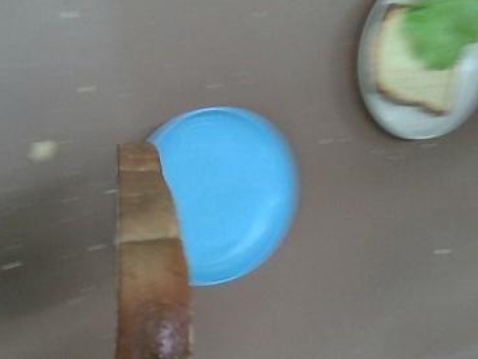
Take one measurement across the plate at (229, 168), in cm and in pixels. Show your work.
Real span ~ 19.4 cm
Edges: (210, 108), (255, 266)
Span in the image = sqrt((255 - 210)**2 + (266 - 108)**2) = 164 px
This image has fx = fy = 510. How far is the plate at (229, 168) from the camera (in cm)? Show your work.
Depth = focal length * real span / span in the image = 510 * 19.4 / 164 = 60.3 cm
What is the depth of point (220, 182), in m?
0.58
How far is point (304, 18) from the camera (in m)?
0.57
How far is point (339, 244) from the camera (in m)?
0.67
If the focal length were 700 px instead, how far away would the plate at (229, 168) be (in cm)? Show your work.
Depth = focal length * real span / span in the image = 700 * 19.4 / 164 = 82.8 cm
